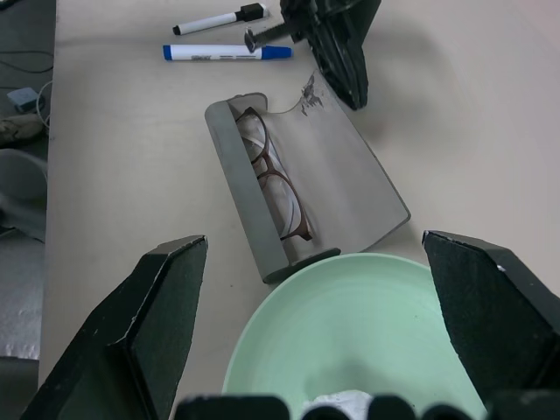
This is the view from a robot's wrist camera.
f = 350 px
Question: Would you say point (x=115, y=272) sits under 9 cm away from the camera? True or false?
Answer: false

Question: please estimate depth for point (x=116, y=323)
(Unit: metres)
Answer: 0.062 m

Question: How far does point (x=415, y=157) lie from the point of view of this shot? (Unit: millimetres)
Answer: 282 mm

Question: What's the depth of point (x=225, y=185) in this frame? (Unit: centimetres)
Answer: 25.3 cm

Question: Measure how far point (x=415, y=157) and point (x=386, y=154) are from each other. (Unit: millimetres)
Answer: 24 mm

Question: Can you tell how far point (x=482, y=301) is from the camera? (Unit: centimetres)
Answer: 7.6 cm

